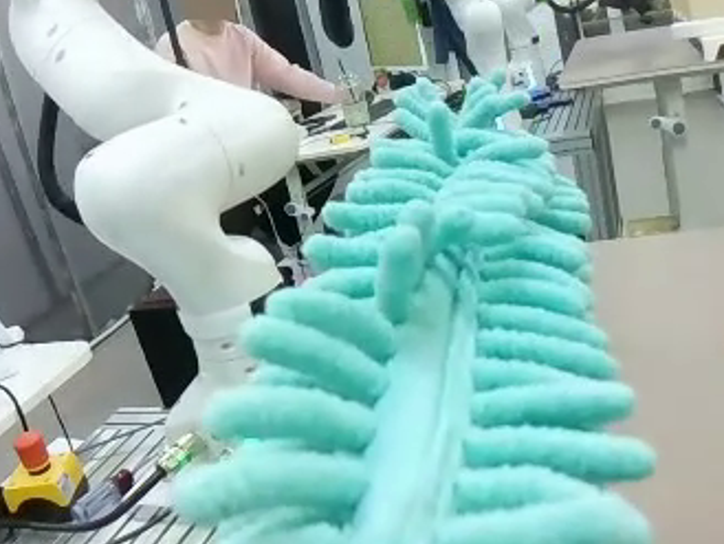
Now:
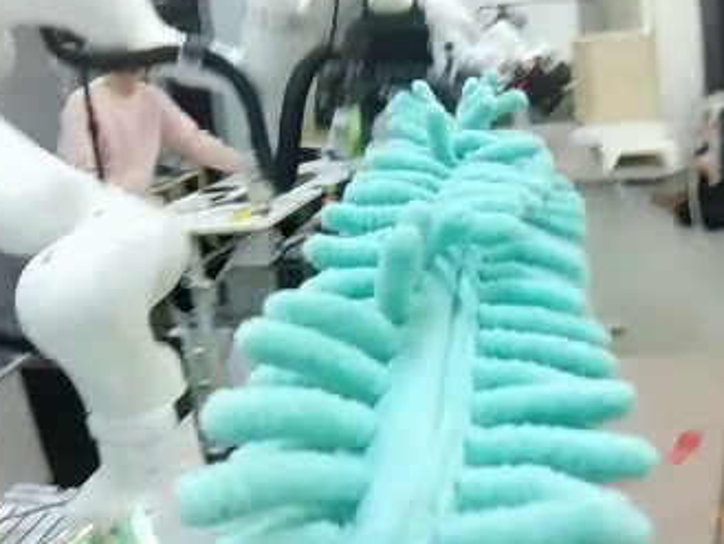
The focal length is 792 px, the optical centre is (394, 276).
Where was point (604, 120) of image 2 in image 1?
[700, 14]
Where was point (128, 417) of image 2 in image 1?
[223, 311]
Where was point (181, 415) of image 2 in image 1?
hidden
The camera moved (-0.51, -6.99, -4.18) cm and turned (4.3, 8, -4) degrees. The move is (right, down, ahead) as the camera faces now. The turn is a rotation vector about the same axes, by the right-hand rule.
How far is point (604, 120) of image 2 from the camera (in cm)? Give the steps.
Match in image 1: (700, 14)
Lens distortion: too large to triangulate
Depth by eye: about 214.4 cm
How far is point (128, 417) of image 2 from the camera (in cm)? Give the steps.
Match in image 1: (223, 311)
Lens distortion: too large to triangulate
Depth by eye: about 77.4 cm
